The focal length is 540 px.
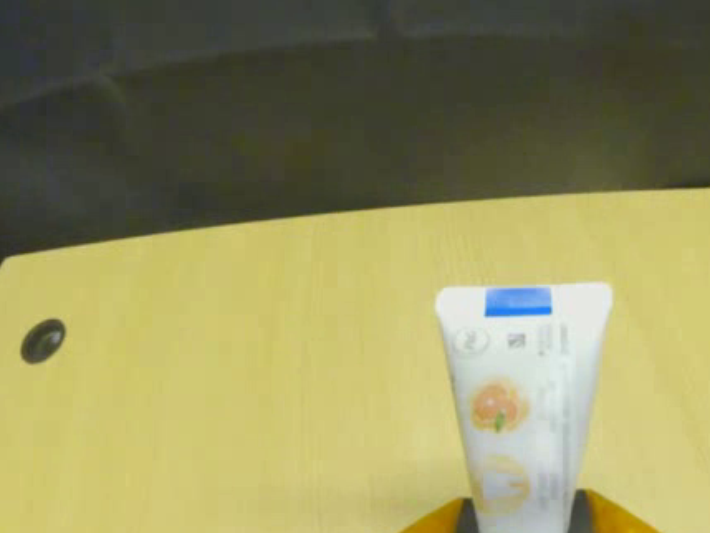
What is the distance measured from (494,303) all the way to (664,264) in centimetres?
42.7

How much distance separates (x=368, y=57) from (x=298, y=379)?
0.321 metres

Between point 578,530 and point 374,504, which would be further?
point 374,504

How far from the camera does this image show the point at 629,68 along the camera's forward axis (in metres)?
0.416

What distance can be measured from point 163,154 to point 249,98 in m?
0.126

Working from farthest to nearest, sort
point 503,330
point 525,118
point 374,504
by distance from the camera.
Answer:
point 525,118, point 374,504, point 503,330

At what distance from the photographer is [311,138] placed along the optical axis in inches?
20.58

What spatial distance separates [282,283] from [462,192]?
216mm

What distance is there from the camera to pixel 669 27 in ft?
1.234

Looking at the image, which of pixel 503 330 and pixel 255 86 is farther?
pixel 255 86

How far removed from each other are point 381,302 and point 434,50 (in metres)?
0.259

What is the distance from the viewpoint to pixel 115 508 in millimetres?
344

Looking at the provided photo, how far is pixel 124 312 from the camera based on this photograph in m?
0.516

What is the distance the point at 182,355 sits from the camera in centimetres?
45.6

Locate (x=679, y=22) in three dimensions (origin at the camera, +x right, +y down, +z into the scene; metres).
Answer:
(0.274, -0.265, 0.370)

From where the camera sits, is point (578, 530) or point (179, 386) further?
point (179, 386)

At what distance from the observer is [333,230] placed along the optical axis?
560 mm

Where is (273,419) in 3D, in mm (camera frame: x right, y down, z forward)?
(-68, 129, 389)

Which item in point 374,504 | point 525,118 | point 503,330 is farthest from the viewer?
point 525,118

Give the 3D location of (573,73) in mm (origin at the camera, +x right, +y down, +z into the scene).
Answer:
(189, -207, 429)

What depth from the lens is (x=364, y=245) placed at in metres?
0.532

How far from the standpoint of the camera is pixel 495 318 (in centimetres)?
9.8

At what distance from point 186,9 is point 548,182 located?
1.390 feet
